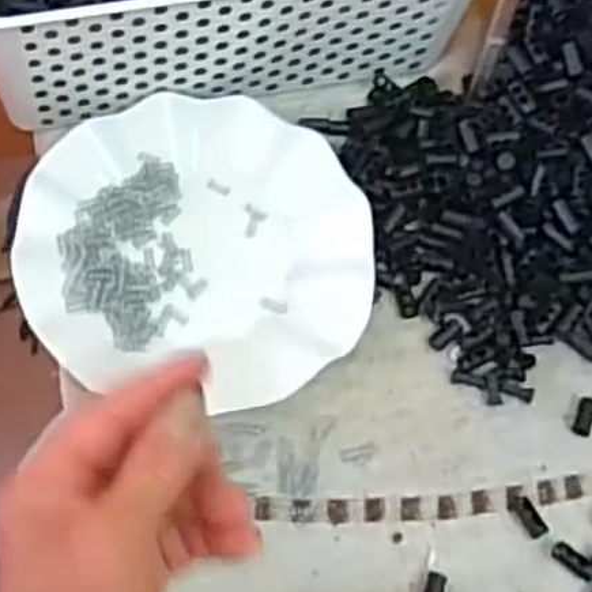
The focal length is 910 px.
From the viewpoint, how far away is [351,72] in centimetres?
54.1

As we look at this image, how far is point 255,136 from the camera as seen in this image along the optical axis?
0.52 metres

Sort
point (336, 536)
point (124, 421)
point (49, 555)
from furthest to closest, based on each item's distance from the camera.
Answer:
point (336, 536) → point (124, 421) → point (49, 555)

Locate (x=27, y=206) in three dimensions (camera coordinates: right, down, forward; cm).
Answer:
(-14.4, -4.8, 47.6)

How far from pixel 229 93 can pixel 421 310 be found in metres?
0.17

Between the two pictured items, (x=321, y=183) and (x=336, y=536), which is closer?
(x=336, y=536)

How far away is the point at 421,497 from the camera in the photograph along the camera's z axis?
45.7 cm

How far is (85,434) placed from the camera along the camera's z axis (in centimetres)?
34.7

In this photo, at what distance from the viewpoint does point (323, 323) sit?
0.47 metres

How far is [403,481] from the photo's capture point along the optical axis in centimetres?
46.0

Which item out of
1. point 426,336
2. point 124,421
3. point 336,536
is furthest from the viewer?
point 426,336

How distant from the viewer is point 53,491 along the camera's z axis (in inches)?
13.27

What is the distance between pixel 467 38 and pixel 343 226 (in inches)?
5.96

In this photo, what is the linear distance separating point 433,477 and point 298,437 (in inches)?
2.60

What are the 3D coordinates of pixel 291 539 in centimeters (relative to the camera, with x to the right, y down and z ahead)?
(-0.4, 11.0, 44.2)

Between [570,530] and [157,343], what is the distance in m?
0.21

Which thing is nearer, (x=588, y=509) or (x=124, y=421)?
(x=124, y=421)

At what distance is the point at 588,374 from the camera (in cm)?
49.5

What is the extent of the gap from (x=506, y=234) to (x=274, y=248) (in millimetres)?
124

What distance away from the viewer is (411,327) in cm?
49.4

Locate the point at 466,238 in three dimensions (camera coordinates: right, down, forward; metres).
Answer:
(0.090, -0.032, 0.501)

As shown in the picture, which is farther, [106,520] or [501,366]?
[501,366]

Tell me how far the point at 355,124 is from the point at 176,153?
106 mm
